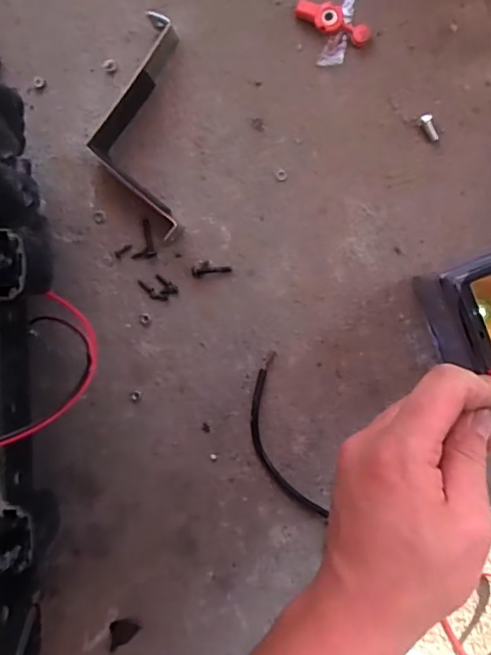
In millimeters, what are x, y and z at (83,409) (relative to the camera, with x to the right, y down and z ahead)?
(-113, 57, 379)

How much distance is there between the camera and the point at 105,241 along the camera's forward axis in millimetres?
365

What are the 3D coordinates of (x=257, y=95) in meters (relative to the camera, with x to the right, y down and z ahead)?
(0.008, -0.148, 0.345)

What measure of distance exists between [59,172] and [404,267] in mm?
235

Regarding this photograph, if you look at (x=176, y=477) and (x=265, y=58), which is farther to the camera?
(x=176, y=477)

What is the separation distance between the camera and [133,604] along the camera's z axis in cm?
39.0

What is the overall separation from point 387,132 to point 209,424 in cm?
22.4

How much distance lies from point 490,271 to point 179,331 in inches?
7.80

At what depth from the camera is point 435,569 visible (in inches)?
8.85

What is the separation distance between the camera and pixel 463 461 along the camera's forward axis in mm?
252

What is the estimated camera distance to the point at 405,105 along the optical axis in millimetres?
337

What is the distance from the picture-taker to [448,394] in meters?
0.237

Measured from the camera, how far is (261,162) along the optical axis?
35.1 cm

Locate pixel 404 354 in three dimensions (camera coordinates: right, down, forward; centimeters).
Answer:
(10.5, 1.8, 35.8)

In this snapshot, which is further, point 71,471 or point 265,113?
point 71,471

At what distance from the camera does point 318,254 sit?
354 mm

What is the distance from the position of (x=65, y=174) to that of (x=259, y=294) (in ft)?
0.496

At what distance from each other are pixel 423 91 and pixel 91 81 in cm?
21.2

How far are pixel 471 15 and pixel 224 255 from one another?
0.685 ft

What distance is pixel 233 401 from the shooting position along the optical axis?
371 millimetres

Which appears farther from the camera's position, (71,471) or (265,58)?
(71,471)
